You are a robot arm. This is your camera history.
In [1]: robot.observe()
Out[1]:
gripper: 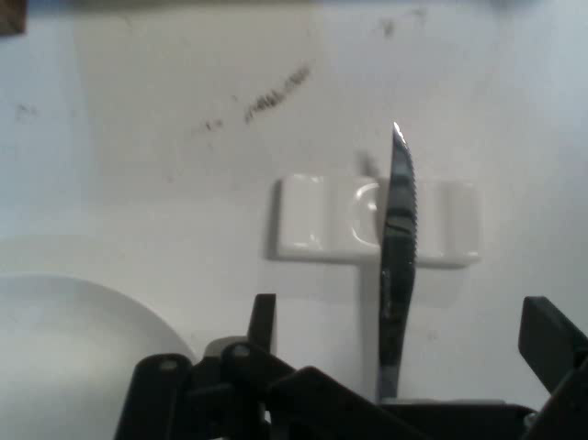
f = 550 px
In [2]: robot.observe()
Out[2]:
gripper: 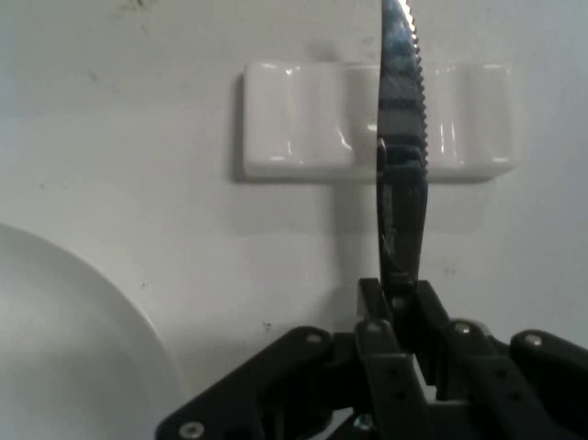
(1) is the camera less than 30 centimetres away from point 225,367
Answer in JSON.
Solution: {"value": true}
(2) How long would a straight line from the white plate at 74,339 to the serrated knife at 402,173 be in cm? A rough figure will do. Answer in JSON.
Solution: {"value_cm": 14}
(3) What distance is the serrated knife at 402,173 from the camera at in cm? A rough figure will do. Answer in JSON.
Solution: {"value_cm": 17}
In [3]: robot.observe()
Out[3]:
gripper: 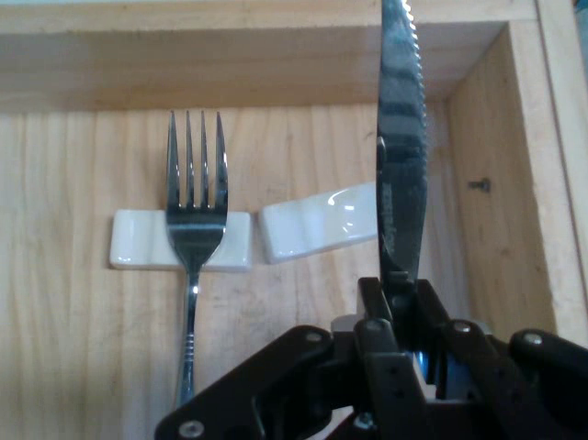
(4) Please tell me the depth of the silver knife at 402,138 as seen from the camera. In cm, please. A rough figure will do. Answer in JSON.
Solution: {"value_cm": 17}
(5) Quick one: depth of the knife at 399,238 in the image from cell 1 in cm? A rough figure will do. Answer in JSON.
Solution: {"value_cm": 28}
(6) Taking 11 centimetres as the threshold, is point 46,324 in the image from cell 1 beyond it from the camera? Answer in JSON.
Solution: {"value": true}
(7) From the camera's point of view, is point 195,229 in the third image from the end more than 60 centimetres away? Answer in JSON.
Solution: {"value": false}
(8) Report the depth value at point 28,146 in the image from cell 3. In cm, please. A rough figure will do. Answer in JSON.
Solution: {"value_cm": 32}
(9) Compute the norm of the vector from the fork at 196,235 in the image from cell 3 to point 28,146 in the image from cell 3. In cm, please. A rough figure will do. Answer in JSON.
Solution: {"value_cm": 12}
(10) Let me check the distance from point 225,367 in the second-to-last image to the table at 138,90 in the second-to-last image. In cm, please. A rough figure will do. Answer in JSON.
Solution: {"value_cm": 12}
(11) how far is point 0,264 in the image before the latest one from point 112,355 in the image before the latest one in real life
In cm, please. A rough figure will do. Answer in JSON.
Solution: {"value_cm": 5}
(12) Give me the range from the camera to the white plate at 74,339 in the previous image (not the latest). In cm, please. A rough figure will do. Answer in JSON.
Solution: {"value_cm": 21}
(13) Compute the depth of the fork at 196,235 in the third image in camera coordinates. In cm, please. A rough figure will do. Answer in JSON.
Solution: {"value_cm": 29}
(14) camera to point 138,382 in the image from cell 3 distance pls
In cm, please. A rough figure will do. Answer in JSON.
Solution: {"value_cm": 30}
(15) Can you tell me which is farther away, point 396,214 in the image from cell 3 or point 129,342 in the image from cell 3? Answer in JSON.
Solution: {"value": "point 129,342 in the image from cell 3"}
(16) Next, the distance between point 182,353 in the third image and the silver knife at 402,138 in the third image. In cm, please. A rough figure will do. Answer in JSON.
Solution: {"value_cm": 18}
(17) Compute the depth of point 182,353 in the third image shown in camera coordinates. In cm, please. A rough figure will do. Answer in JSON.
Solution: {"value_cm": 29}
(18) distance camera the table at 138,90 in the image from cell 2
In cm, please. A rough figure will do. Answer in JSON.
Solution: {"value_cm": 22}
